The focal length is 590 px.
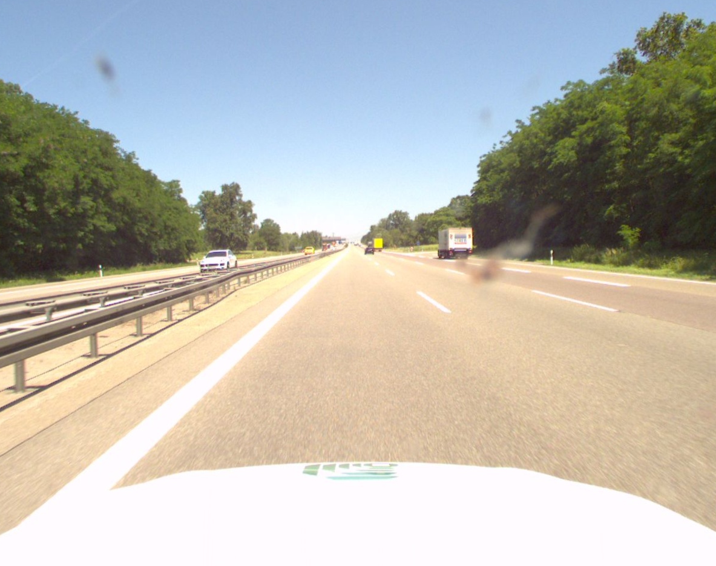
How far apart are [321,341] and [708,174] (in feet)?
109

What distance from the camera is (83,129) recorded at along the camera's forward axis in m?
55.1

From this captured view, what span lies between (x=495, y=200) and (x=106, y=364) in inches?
2890

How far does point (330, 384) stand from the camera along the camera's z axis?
21.6ft

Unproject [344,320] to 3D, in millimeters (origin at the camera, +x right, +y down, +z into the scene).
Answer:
(-302, 749, 12292)

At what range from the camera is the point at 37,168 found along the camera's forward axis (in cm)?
4623

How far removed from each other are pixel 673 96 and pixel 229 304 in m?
35.0

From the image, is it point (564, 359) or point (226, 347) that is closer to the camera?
point (564, 359)

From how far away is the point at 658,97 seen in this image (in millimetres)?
37736

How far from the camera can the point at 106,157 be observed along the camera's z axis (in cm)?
6037

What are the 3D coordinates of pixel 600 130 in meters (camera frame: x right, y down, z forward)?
(18.95, -11.85, 45.78)

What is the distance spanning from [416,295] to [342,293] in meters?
2.62

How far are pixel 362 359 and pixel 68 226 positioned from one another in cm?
5204

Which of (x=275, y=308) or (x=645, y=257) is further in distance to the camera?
(x=645, y=257)

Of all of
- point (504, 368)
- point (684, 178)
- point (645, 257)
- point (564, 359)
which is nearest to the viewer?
point (504, 368)

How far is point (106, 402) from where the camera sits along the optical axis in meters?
5.94

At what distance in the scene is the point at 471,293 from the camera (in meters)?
18.7

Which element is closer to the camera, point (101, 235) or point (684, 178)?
point (684, 178)

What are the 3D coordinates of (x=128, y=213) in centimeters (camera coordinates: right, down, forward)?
(-2717, -819, 6833)

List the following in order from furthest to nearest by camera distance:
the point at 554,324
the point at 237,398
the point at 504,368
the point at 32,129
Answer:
the point at 32,129 > the point at 554,324 > the point at 504,368 > the point at 237,398

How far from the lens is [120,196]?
59.9 m

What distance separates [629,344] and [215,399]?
6238mm

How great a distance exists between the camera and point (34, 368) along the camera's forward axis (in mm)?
7791
